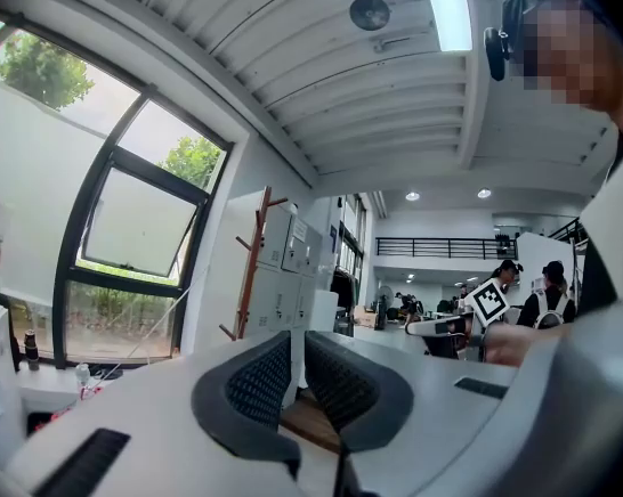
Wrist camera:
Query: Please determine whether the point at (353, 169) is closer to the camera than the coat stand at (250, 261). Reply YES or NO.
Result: NO
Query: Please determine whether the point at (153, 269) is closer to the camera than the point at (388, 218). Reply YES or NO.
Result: YES
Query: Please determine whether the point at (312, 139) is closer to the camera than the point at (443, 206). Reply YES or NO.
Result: YES
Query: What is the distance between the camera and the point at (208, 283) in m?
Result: 1.12m
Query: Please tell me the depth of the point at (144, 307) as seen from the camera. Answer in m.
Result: 1.01m
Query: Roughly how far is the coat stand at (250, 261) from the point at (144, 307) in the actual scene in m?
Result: 1.23m
